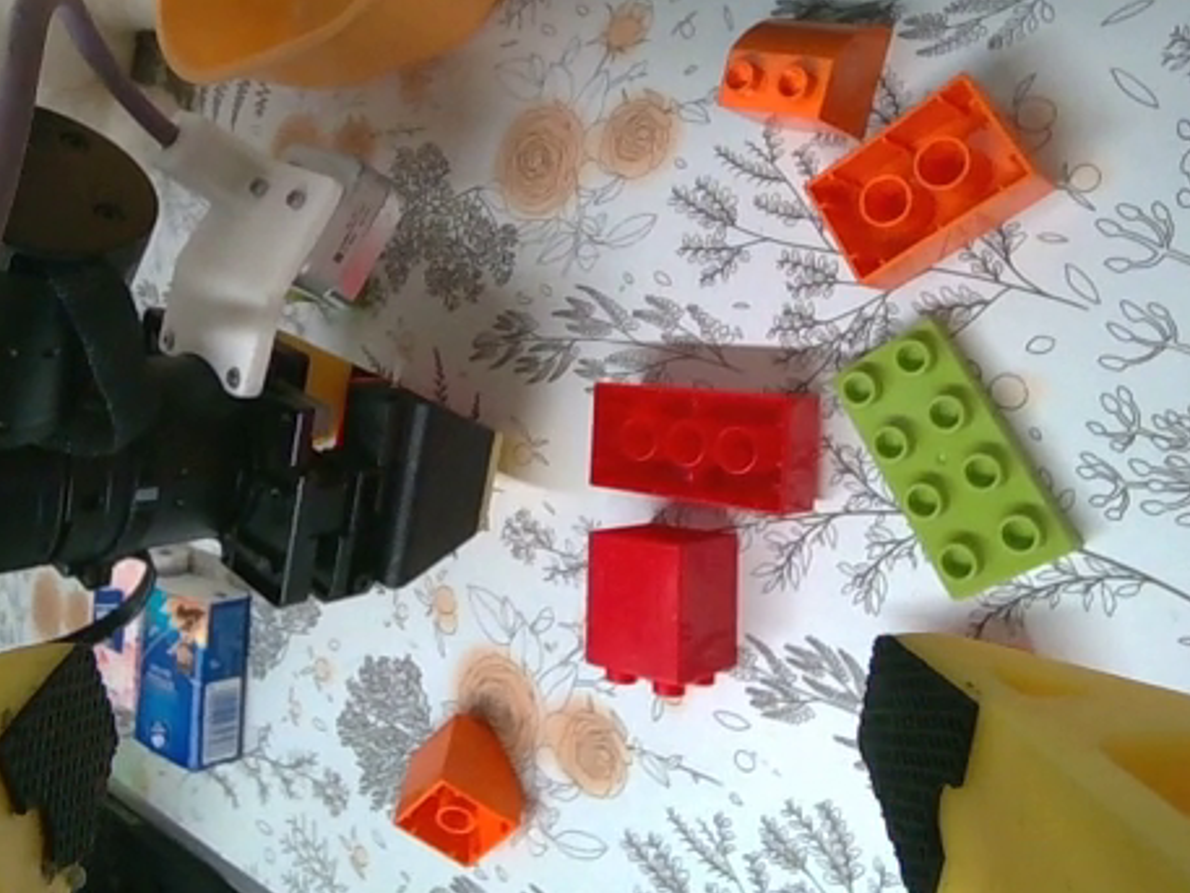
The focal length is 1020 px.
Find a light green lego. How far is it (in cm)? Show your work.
Position in the image: (985, 522)
Edges: (883, 348), (1018, 573)
Span in the image = sqrt((1018 - 883)^2 + (573 - 348)^2) = 262 px
True span ≈ 6.2 cm
Distance = focal length * true span / span in the image = 1020 * 6.2 / 262 = 24.1 cm
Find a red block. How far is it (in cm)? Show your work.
Position in the image: (733, 449)
Edges: (591, 440), (820, 456)
Span in the image = sqrt((820 - 591)^2 + (456 - 440)^2) = 230 px
True span ≈ 6.7 cm
Distance = focal length * true span / span in the image = 1020 * 6.7 / 230 = 29.7 cm
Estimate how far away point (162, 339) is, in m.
0.308
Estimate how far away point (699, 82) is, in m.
0.320
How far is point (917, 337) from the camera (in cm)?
25.9
